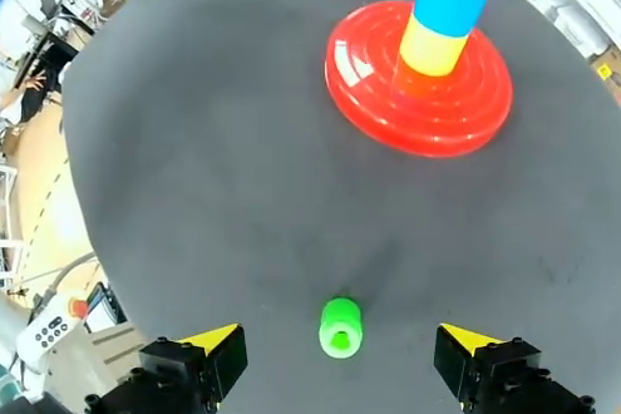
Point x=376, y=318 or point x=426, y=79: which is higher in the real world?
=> Point x=426, y=79
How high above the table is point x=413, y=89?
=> 0.9 in
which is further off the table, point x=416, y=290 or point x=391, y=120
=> Point x=391, y=120
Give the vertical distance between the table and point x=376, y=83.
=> 0.9 in
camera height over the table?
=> 7.5 in
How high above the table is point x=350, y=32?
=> 0.8 in
